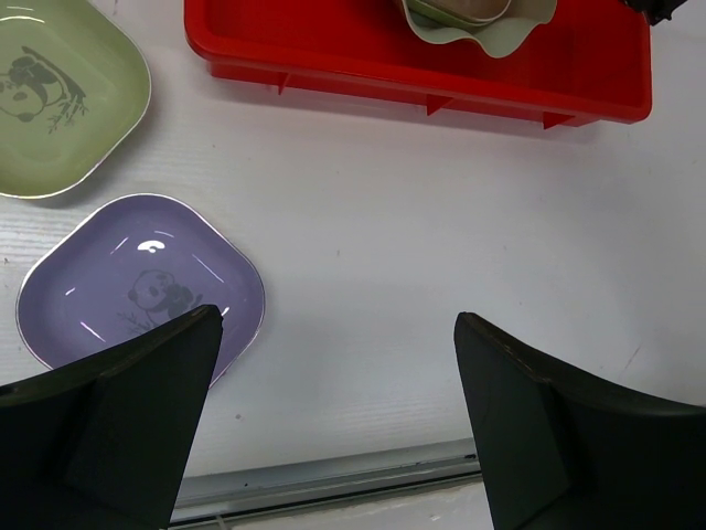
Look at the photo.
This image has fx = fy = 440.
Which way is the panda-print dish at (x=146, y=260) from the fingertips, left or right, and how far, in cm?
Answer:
Roughly 15.6 cm to the left for the panda-print dish at (x=146, y=260).
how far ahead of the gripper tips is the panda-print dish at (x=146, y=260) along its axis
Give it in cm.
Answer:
Approx. 13.5 cm.
